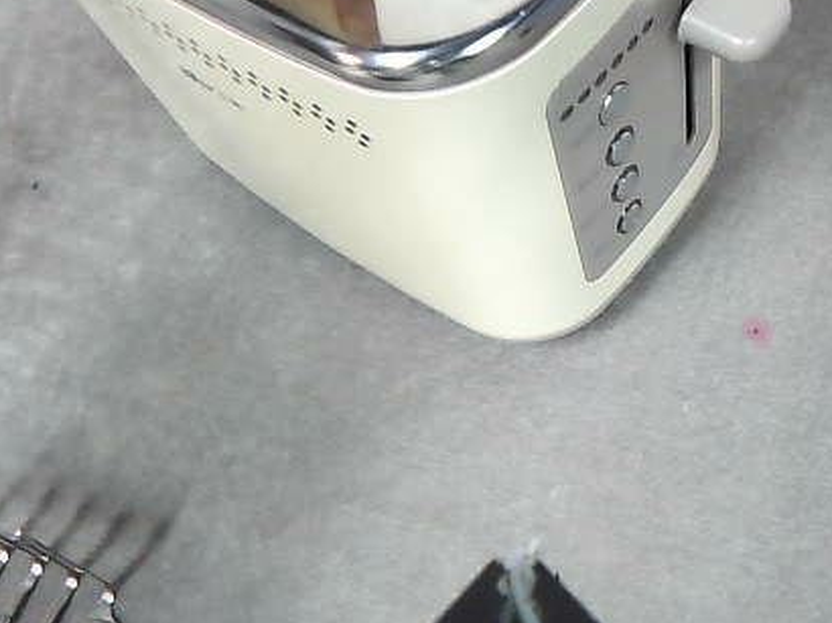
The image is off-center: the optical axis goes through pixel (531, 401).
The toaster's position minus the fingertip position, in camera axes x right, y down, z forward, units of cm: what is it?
-0.7, -11.3, 11.1
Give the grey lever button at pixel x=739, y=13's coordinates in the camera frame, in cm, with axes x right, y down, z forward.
6.3, -11.9, 28.1
